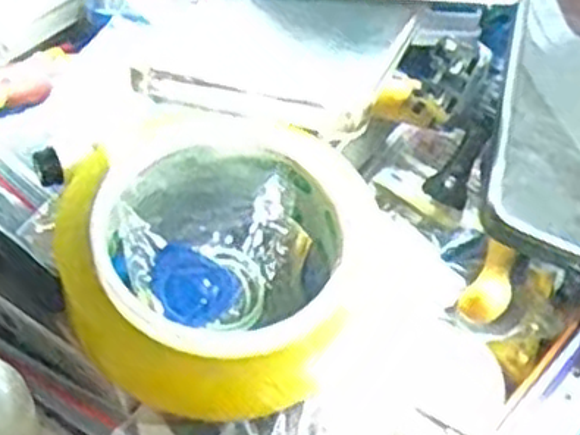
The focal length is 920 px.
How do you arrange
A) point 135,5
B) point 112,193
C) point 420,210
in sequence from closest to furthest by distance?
1. point 112,193
2. point 420,210
3. point 135,5

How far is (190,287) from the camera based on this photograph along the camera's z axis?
0.998ft

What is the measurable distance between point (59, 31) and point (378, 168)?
0.206 metres

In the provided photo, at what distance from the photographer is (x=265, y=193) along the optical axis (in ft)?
1.034

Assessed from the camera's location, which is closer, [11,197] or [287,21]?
[11,197]

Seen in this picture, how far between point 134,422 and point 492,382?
0.122m

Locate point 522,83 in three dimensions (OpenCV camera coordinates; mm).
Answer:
(84, -49, 339)

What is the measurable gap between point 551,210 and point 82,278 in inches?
6.00

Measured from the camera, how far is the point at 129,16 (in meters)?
0.404

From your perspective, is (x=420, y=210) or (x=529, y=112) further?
(x=420, y=210)

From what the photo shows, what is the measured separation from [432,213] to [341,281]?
95 mm

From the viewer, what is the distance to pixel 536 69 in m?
0.350

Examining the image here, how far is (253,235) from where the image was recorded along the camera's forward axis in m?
0.314

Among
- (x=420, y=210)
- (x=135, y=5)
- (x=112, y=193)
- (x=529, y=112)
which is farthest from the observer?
(x=135, y=5)

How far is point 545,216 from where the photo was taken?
11.87 inches

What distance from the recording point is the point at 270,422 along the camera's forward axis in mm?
294

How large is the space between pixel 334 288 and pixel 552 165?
9.2cm

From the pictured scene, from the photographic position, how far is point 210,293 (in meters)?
0.305

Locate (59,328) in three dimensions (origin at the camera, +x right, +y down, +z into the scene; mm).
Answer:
(-79, 38, 315)

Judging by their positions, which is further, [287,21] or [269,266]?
[287,21]

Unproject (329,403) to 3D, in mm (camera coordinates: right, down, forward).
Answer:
(12, 59, 297)

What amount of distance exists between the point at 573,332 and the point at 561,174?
6.0 centimetres

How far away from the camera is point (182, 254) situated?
30.7 cm
